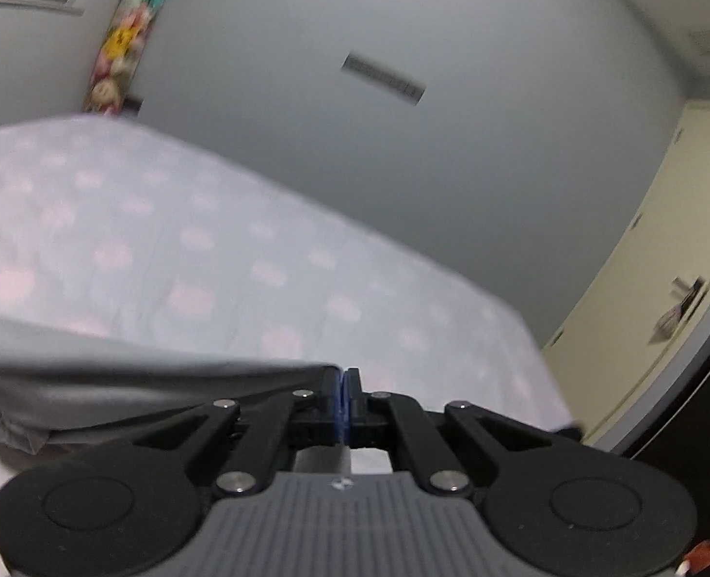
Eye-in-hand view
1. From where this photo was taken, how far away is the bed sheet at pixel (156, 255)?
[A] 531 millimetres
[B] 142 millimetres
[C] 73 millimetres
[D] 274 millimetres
A
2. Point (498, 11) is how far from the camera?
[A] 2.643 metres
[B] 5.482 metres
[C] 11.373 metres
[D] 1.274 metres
D
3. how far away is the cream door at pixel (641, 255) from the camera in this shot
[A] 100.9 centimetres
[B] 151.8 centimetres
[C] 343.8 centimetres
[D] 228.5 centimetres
B
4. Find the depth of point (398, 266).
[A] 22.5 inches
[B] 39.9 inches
B
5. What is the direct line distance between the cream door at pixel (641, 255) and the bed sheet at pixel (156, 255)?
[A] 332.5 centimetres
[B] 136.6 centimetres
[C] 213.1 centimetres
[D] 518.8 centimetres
C
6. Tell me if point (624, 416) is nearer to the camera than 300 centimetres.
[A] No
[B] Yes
B
